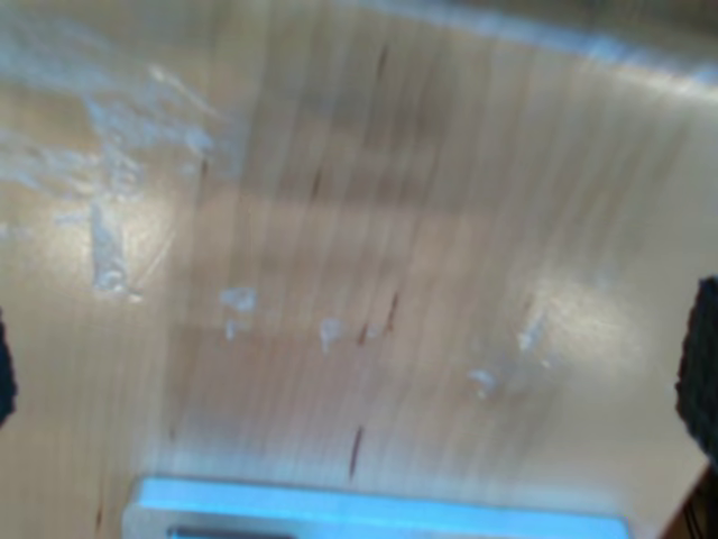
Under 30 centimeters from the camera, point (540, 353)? yes
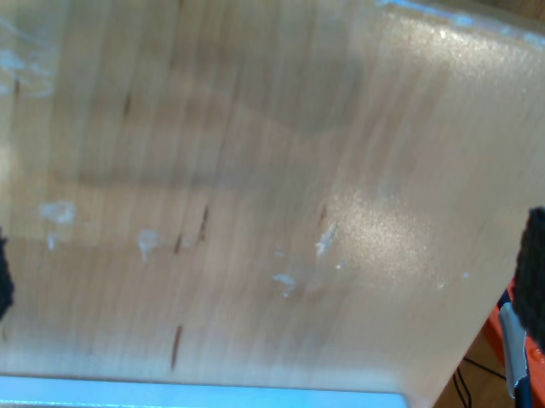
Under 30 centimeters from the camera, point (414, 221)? yes
